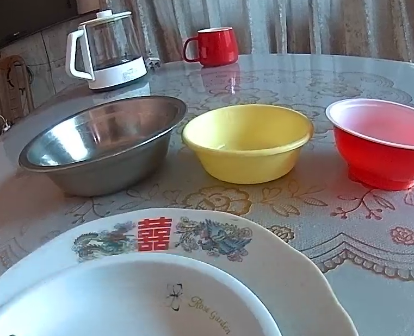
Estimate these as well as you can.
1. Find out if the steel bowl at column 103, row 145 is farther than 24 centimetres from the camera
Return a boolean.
True
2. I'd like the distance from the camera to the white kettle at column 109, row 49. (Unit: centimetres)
Maybe 68.2 centimetres.
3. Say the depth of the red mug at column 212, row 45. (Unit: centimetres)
Its depth is about 72.4 centimetres.
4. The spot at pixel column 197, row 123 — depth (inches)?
Estimated at 12.7 inches.
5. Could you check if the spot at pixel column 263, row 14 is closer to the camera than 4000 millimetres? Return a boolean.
True
